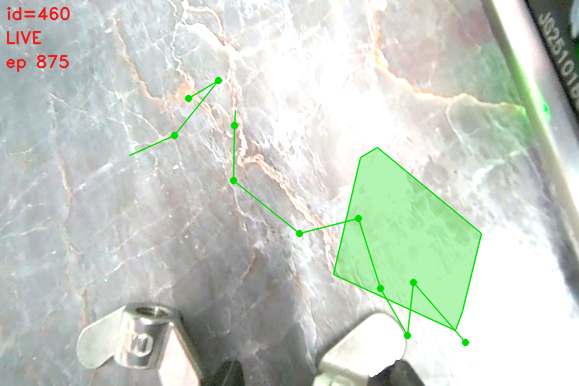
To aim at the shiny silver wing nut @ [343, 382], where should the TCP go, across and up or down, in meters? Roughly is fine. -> Right by 0.01 m, up by 0.00 m
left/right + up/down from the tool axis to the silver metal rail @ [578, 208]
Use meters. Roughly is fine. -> Right by 0.09 m, up by 0.04 m
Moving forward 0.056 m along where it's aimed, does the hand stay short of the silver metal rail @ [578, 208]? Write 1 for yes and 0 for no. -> 0
